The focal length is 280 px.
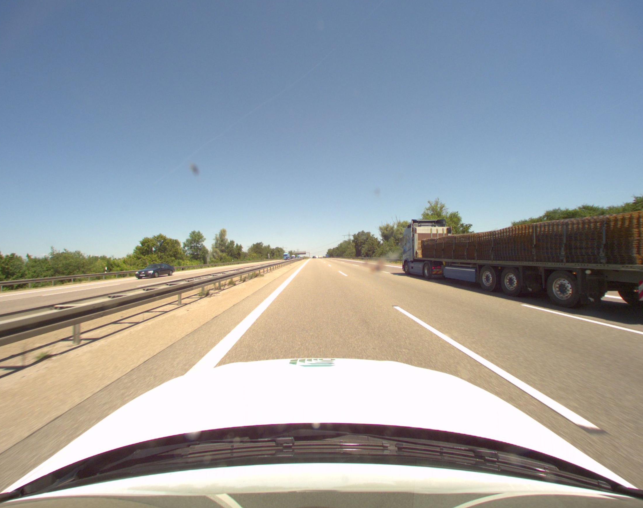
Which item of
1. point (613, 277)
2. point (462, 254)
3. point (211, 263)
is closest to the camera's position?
point (613, 277)

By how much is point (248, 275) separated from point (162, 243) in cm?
3936

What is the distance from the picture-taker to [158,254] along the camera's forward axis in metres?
49.1

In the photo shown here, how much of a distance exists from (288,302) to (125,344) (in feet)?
15.7

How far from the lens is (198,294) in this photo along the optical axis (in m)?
11.2

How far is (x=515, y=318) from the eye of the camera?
6715mm

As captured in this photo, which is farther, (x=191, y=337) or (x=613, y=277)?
(x=613, y=277)

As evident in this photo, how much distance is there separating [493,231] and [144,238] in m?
53.4

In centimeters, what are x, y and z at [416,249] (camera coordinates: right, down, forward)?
(625, -33, 1914)

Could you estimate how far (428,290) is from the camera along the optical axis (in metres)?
11.9

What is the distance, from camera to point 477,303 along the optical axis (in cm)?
871

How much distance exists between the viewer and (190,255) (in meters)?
71.2

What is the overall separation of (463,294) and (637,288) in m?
4.42

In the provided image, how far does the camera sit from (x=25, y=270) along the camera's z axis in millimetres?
22375

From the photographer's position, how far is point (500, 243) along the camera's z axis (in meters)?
10.8

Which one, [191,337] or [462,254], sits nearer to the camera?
[191,337]

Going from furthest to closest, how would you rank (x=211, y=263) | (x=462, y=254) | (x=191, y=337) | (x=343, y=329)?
(x=211, y=263), (x=462, y=254), (x=343, y=329), (x=191, y=337)

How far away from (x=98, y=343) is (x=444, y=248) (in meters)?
14.8

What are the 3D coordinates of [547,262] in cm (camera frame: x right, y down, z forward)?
(662, 23, 863)

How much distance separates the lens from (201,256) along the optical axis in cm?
7048

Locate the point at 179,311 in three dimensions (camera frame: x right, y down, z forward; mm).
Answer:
(-3969, 1583, 7644)

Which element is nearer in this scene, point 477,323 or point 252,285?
point 477,323

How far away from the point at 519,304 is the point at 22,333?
1105 cm
